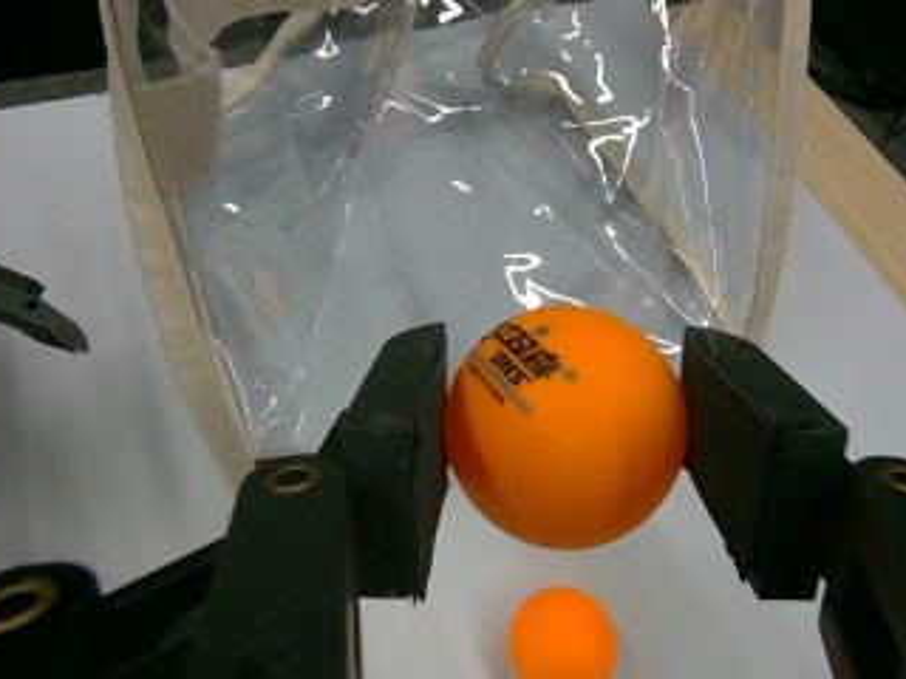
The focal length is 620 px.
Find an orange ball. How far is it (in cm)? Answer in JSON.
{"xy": [562, 408], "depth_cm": 7.1}
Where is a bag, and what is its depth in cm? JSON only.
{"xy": [409, 162], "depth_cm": 35.4}
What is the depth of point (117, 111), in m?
0.134
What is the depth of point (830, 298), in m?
0.341
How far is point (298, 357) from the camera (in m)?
0.290
